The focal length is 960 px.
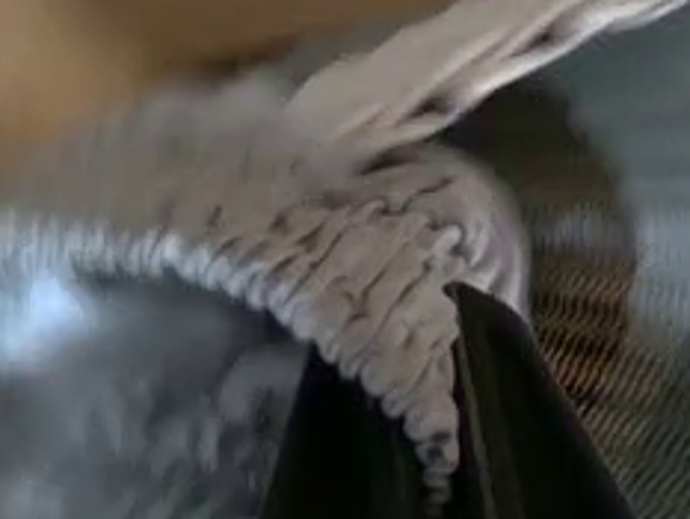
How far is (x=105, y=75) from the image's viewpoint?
1.953 feet

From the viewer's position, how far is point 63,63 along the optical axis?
1.905ft

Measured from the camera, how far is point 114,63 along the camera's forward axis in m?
0.60

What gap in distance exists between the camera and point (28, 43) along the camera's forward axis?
1.865 ft
